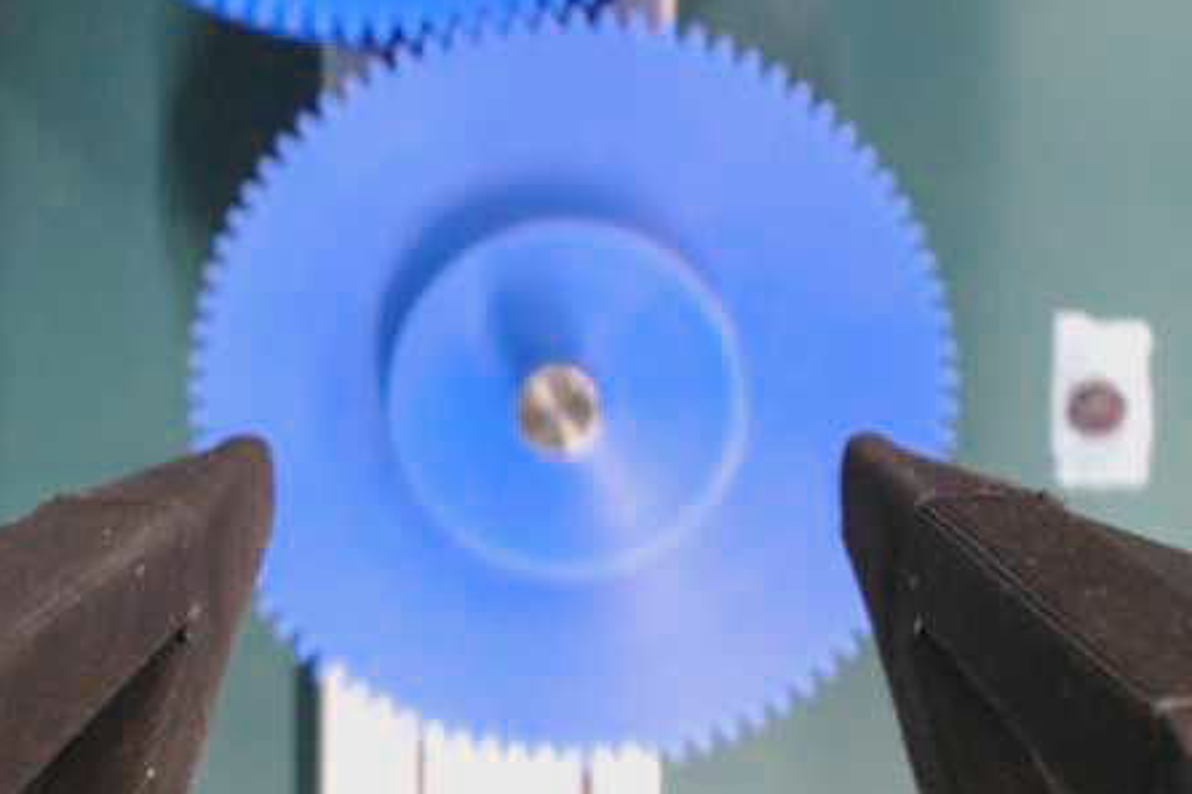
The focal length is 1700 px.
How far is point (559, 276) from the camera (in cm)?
25.7
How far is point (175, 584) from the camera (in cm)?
13.8
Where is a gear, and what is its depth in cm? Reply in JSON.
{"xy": [575, 388], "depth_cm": 24.2}
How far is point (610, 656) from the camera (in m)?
0.272
